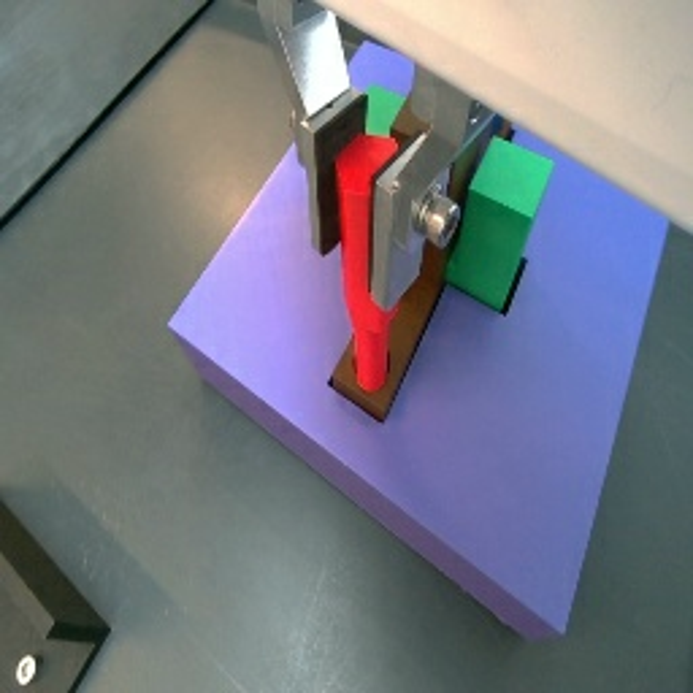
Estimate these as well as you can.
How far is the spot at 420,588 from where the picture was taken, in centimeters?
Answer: 23.1
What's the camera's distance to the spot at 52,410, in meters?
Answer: 0.291
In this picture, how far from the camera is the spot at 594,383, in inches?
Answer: 8.3
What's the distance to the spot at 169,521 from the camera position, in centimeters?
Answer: 25.6
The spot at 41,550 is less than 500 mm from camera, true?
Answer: yes
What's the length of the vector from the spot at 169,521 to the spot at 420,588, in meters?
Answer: 0.152
